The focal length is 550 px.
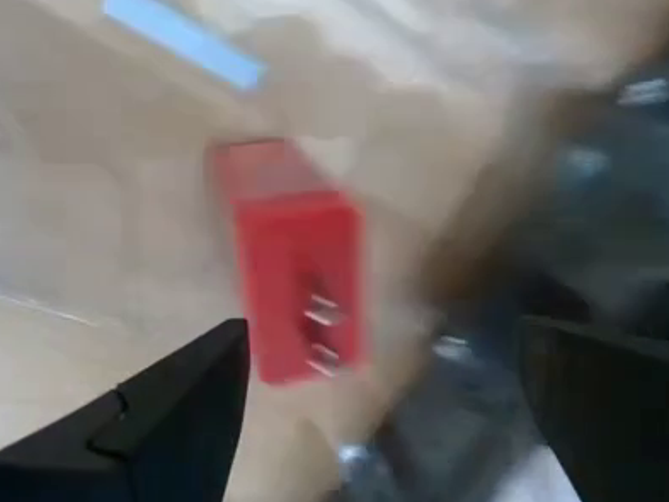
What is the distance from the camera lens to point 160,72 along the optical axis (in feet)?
0.509

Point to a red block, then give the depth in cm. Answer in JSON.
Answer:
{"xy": [293, 283], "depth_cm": 12.9}

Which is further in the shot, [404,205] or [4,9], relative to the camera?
[404,205]

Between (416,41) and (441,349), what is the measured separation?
111mm

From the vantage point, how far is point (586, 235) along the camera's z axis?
0.595 feet

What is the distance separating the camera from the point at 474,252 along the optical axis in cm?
21.9

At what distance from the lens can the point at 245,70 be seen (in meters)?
0.162

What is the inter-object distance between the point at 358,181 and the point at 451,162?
1.41 inches

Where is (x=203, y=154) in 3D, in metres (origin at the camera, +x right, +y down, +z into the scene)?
(-0.040, -0.030, 0.169)

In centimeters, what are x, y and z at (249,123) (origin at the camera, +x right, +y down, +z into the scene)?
(-2.6, -3.9, 16.9)

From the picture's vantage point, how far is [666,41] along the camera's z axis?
0.671 ft

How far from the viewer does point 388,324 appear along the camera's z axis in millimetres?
221

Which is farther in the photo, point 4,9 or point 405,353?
point 405,353

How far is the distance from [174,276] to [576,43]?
16.1cm

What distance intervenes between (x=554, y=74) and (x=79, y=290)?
0.177 meters

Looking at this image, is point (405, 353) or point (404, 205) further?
point (405, 353)

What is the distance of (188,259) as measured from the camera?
182 mm

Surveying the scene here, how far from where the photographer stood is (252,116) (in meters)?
0.169
